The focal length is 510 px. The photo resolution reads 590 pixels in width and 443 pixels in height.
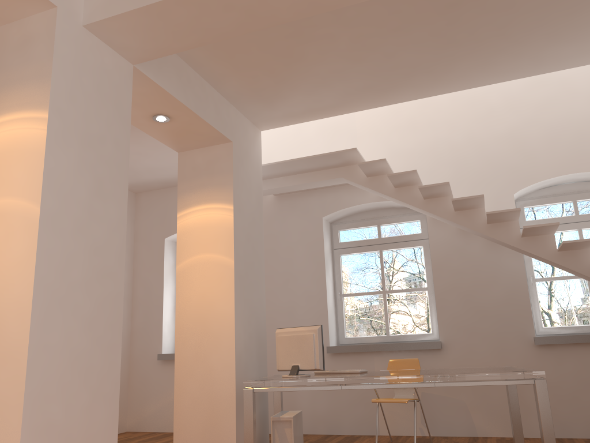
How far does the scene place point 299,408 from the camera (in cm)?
618

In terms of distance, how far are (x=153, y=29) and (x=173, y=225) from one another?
4.43 metres

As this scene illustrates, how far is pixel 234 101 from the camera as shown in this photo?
509 centimetres

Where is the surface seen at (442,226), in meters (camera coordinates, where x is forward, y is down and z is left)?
(6.05, 0.06, -1.74)

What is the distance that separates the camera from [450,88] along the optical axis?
5.01m

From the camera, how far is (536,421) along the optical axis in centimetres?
528

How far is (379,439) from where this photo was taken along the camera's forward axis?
218 inches

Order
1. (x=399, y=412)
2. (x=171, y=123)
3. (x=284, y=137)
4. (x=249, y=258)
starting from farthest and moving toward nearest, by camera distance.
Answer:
(x=284, y=137) > (x=399, y=412) > (x=249, y=258) > (x=171, y=123)

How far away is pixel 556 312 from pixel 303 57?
5.39m

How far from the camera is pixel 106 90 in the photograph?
11.0 feet

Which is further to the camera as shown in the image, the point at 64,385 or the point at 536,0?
the point at 536,0

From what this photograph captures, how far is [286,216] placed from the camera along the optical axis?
6.80 m

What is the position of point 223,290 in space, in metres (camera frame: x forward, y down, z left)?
(4.74, 0.64, 0.66)

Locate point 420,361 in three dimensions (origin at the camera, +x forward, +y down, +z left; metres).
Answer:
(5.80, 1.59, -1.43)

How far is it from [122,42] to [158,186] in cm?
423

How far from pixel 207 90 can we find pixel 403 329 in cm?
504

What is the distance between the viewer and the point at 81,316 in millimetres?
2902

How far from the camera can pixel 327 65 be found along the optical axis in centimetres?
452

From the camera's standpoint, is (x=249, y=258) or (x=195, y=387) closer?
(x=195, y=387)

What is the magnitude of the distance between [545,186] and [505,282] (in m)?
1.29

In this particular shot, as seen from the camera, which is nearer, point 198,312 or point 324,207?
point 198,312

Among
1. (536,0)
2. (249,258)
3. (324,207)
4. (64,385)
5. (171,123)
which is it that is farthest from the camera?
(324,207)

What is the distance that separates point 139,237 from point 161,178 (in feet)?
3.40
